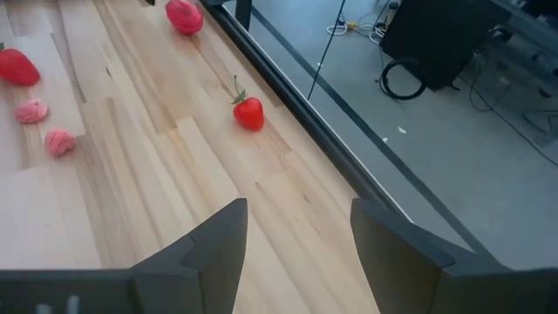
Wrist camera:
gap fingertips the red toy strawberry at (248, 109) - 26.7 cm
